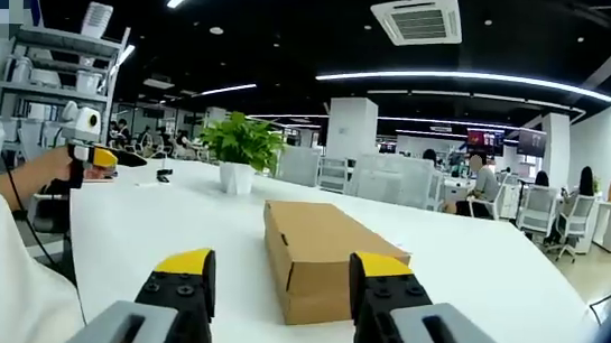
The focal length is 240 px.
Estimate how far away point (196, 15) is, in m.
2.91
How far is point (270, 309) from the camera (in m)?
0.26
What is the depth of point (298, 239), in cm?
29.2
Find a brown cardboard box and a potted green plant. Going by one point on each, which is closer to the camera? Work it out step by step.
Brown cardboard box: pixel (312, 238), depth: about 30.1 cm
Potted green plant: pixel (241, 142), depth: about 90.6 cm
Compare the depths: 30.1 < 90.6
Closer: brown cardboard box
